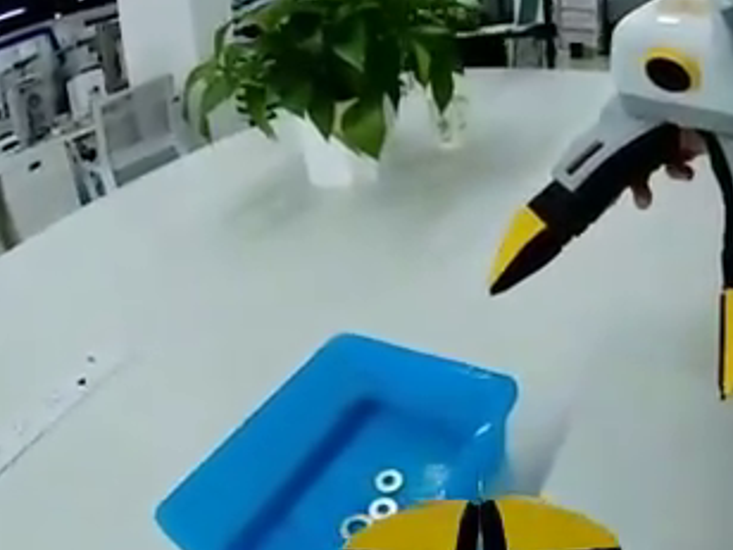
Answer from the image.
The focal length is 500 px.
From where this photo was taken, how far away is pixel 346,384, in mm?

Around 319 mm

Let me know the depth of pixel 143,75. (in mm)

Around 3224 mm

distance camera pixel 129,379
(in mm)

Around 399 mm

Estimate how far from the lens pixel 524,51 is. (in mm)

Around 2017 mm

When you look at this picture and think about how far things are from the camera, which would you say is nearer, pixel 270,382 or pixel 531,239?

Pixel 531,239

